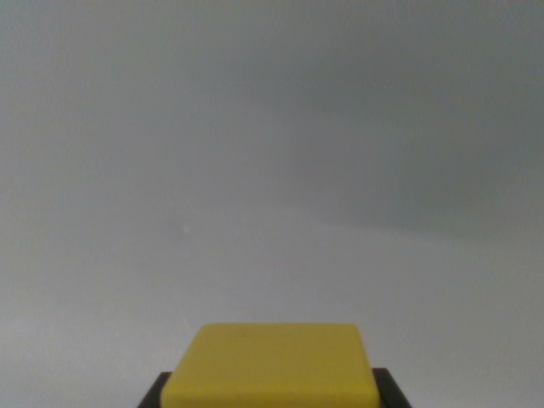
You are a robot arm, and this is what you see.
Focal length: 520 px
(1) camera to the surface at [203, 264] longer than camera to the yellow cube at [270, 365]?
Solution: Yes
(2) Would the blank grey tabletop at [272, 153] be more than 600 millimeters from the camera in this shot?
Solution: No
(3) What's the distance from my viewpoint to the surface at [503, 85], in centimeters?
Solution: Roughly 23.6 centimeters
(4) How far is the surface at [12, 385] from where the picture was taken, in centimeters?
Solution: Roughly 28.3 centimeters
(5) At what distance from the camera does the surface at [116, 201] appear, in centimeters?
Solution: Roughly 26.3 centimeters
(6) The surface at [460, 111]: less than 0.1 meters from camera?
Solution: No
